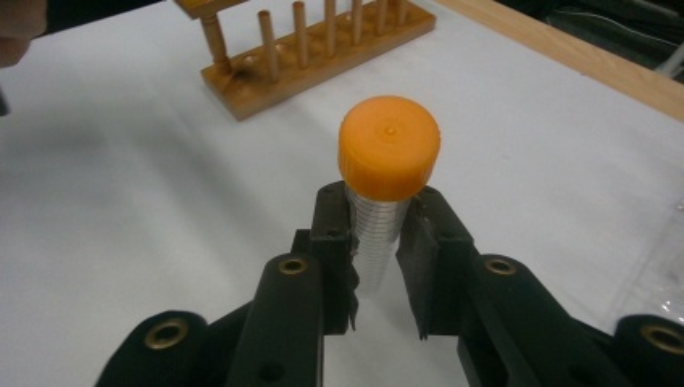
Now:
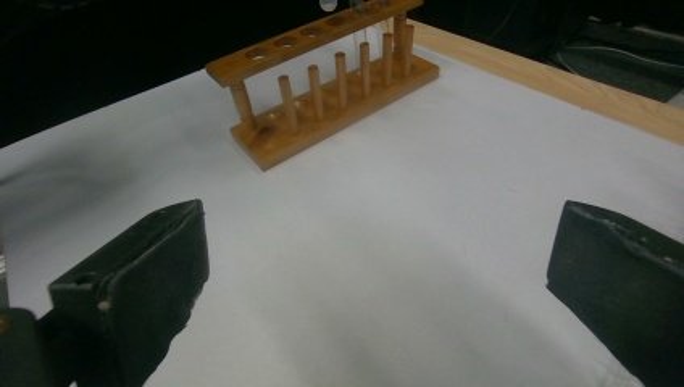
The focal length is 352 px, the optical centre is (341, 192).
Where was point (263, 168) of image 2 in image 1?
[238, 118]
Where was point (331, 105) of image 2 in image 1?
[317, 52]
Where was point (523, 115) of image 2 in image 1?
[522, 77]
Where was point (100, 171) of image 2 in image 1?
[46, 111]
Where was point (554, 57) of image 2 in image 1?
[545, 19]
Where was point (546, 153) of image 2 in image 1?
[543, 120]
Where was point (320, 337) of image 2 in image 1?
hidden
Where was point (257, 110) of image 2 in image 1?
[232, 51]
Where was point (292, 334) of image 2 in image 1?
hidden
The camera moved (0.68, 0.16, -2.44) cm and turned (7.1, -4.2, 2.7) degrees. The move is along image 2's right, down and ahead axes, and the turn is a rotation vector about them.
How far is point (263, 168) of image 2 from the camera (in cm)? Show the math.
Same point in image 1: (238, 118)
Lens distortion: small
With the camera's turn undone = (238, 118) rotated by (-7.1, 4.2, -2.7) degrees = (265, 168)
Parallax in x = 265 - 263 = 2 px, too small to triangulate
Depth ≈ 32.8 cm
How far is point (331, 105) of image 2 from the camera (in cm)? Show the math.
Same point in image 1: (317, 52)
Lens distortion: small
With the camera's turn undone = (317, 52) rotated by (-7.1, 4.2, -2.7) degrees = (338, 101)
Parallax in x = 338 - 331 = 7 px, too small to triangulate
Depth ≈ 36.8 cm
